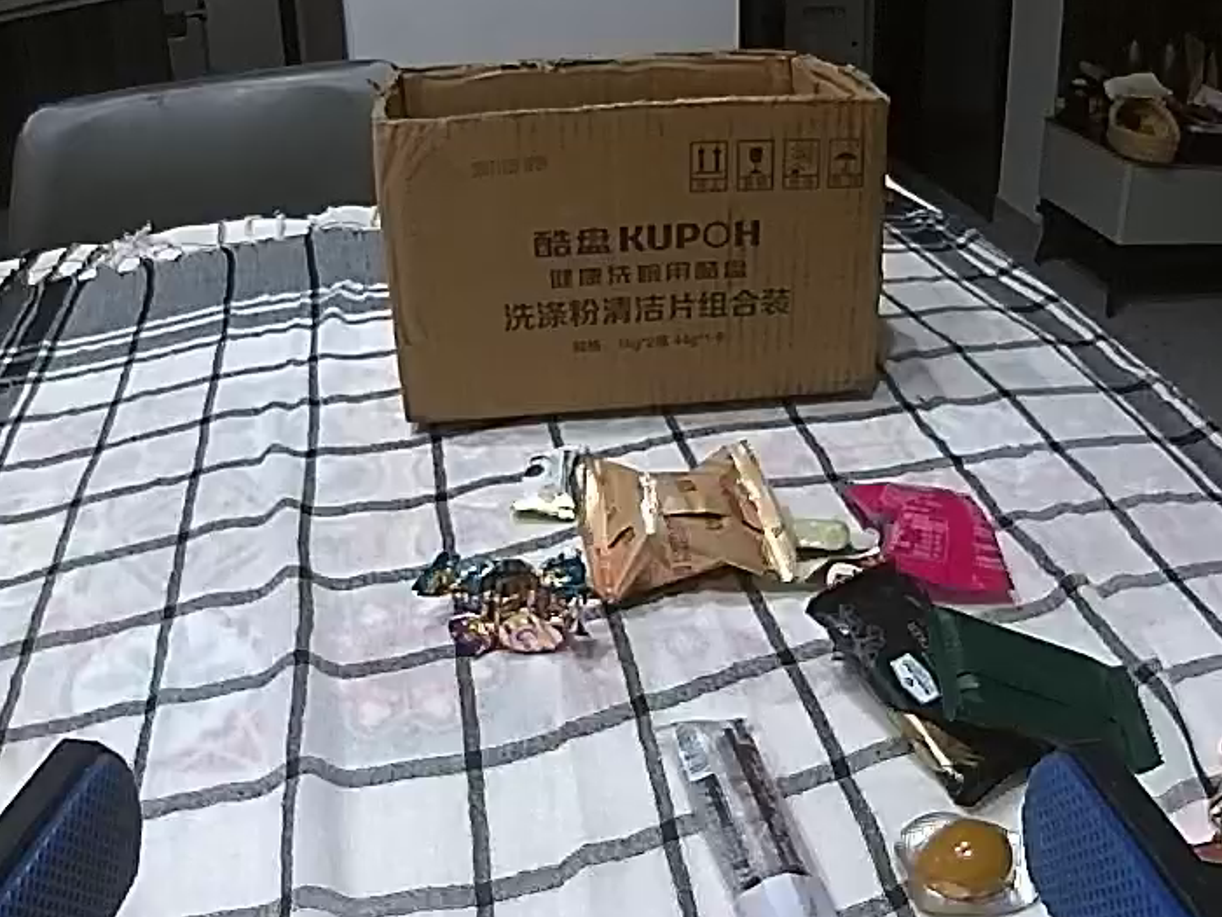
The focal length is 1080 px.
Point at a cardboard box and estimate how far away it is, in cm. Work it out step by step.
Location: (608, 236)
Endpoints: (388, 247), (880, 220)
Apparent size = √((880 - 388)² + (247 - 220)²) = 493 px
Actual size ≈ 22.7 cm
Depth = focal length × actual size / apparent size = 1080 × 22.7 / 493 = 49.7 cm
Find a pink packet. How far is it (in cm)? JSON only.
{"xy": [938, 537], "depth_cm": 39.3}
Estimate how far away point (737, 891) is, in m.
0.280
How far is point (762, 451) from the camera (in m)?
0.496
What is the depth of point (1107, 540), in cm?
41.9
